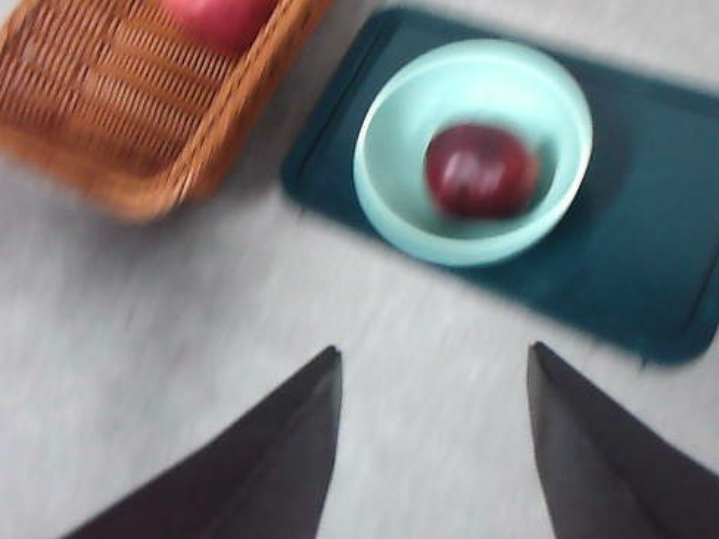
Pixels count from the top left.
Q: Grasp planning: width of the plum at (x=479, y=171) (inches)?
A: 2.3 in
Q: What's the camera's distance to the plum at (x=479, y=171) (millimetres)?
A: 332 mm
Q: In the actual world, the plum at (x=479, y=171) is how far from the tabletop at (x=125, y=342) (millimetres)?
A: 241 mm
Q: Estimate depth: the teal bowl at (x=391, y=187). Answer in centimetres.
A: 36.1 cm
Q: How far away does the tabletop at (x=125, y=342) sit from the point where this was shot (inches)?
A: 15.8 in
